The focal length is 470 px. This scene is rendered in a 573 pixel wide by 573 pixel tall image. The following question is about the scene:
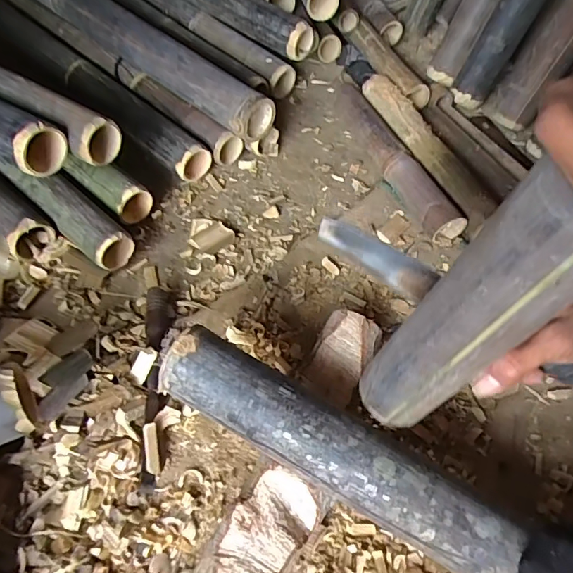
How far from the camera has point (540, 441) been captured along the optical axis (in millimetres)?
541

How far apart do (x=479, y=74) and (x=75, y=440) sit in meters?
0.88

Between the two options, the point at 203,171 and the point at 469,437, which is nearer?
the point at 469,437

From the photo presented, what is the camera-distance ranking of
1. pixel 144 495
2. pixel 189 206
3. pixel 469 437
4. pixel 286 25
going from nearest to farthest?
pixel 144 495 < pixel 469 437 < pixel 189 206 < pixel 286 25

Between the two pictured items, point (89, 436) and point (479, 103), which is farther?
point (479, 103)

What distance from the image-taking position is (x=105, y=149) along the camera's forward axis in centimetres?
60.9

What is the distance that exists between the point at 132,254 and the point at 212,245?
0.370 ft

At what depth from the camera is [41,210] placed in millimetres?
649

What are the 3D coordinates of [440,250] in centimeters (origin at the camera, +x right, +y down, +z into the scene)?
(23.1, -5.4, 70.8)

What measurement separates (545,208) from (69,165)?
66.0 centimetres

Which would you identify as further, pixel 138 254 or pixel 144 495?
pixel 138 254

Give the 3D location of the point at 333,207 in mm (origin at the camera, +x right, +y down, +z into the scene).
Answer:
(75, -127, 753)

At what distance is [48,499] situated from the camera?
46.3cm

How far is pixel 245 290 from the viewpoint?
62.5cm

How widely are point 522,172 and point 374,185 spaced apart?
257 millimetres

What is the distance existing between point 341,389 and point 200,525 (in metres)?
0.20

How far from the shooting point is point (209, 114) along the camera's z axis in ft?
2.46

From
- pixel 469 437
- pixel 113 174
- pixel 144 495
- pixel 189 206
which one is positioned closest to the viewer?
pixel 144 495

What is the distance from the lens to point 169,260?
26.43 inches

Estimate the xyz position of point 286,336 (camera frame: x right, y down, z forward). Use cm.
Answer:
(0.0, 6.4, 60.0)

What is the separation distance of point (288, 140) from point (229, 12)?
0.29 meters

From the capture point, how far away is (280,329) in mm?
606

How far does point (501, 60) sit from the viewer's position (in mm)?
855
